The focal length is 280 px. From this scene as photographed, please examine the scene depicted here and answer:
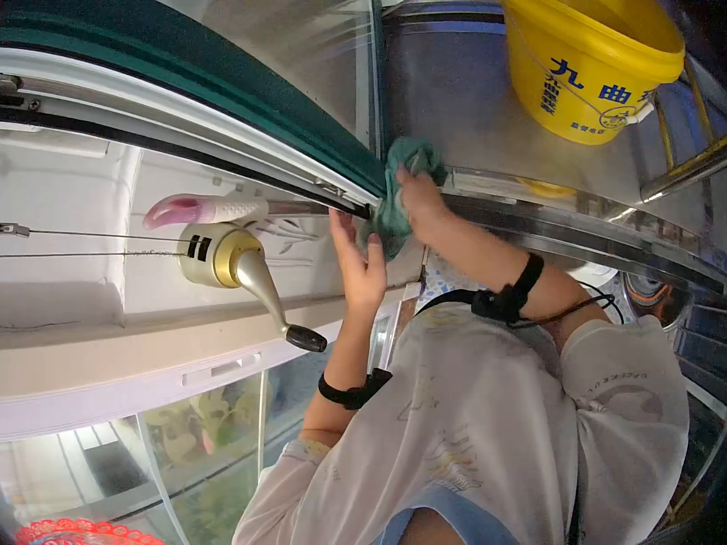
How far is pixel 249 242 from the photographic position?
274 mm

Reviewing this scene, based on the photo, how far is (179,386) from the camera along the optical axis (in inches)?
13.70

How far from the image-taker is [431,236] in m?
0.333

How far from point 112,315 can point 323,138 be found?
285 millimetres

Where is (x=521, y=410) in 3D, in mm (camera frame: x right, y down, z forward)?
(129, 110, 179)

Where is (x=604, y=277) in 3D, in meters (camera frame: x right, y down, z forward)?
(0.940, 0.021, 0.783)

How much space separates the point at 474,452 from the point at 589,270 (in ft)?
3.087

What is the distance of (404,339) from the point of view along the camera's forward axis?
49.1 centimetres

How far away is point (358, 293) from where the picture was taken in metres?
0.341

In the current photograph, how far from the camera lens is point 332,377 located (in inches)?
14.23

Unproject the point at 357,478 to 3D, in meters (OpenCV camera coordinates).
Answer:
(-0.003, 0.189, 0.206)

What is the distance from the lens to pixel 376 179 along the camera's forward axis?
1.169ft

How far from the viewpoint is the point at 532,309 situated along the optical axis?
0.949 feet

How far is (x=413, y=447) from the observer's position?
0.221 m
